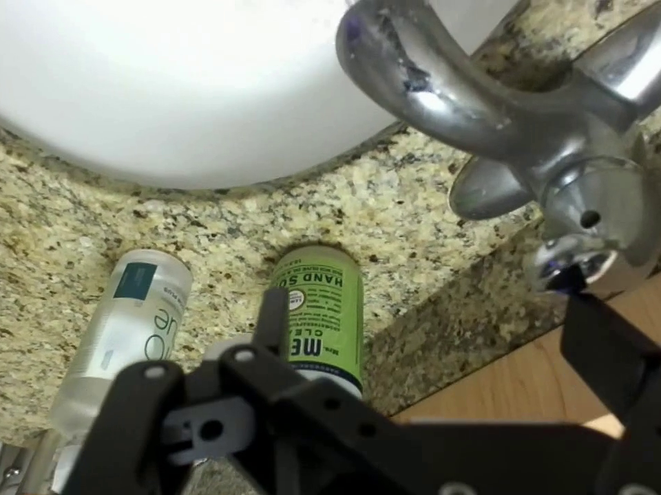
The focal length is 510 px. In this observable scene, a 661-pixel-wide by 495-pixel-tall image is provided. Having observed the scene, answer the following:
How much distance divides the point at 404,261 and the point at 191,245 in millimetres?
159

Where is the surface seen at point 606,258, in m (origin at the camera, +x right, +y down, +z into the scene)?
(0.101, 0.004, 0.184)

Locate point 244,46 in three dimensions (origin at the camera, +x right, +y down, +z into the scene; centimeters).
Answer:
(-4.6, -10.9, 27.3)

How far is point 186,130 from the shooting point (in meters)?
0.32

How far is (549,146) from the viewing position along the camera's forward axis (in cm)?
21.7

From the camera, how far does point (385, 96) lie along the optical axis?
0.19 metres

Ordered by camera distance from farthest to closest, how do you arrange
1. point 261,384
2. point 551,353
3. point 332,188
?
point 332,188 → point 551,353 → point 261,384

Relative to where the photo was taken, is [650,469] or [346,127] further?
[346,127]

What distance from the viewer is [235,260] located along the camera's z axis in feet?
1.27

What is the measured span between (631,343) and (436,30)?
0.13 meters

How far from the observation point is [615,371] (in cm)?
13.2

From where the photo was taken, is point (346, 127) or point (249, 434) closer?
point (249, 434)

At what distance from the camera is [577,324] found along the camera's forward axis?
15.2 cm

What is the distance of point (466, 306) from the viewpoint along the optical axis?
0.36m

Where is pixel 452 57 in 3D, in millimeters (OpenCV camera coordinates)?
(46, -72, 190)

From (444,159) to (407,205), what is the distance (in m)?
0.04

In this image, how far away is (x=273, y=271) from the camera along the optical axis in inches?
14.61

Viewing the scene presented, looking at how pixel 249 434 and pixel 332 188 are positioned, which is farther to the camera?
pixel 332 188

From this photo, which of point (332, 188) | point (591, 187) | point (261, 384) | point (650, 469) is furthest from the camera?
point (332, 188)

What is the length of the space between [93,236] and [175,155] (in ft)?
0.33

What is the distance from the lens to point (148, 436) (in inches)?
3.53

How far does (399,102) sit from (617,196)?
0.10m

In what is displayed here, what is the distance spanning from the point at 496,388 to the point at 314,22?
232 millimetres
